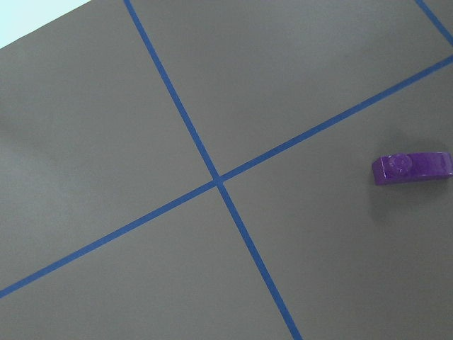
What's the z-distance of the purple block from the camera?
40.2 cm
